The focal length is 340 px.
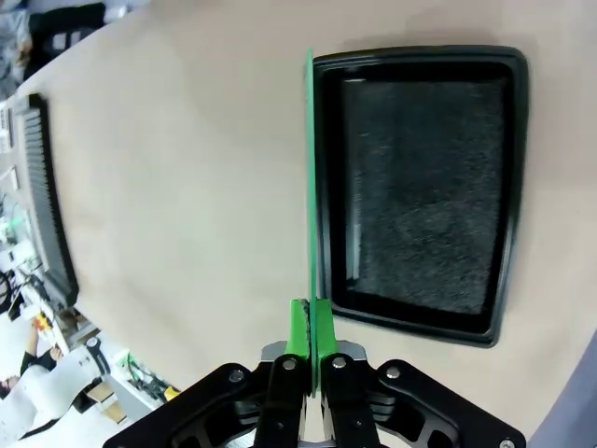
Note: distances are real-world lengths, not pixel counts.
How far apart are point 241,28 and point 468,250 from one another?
10.02 inches

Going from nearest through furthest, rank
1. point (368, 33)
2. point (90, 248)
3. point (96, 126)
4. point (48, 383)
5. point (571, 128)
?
1. point (571, 128)
2. point (368, 33)
3. point (96, 126)
4. point (90, 248)
5. point (48, 383)

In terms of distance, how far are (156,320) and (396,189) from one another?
433 mm

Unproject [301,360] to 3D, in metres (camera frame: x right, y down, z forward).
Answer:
(0.001, 0.043, 0.105)

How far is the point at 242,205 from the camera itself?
311mm

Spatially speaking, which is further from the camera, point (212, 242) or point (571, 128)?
point (212, 242)

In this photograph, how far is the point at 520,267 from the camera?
199 millimetres

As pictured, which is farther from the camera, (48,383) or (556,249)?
(48,383)

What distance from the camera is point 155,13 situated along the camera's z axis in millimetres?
301

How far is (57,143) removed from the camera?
0.527m

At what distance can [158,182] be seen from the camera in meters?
0.374

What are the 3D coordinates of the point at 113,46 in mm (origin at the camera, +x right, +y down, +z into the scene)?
(-251, -248, 354)

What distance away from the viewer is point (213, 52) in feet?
0.905

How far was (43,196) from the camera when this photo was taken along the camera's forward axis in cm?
59.7

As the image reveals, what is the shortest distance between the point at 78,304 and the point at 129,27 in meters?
0.709

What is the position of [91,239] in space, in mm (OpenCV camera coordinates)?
(-386, 16, 541)

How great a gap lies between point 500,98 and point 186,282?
38.3 cm

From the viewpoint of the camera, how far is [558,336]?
19.1 centimetres

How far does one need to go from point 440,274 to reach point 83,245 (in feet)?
2.099

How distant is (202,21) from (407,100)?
0.703ft

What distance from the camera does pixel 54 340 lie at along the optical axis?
1818 millimetres

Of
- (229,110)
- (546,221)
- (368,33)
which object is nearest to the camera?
(546,221)

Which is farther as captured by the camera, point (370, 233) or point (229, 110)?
point (229, 110)
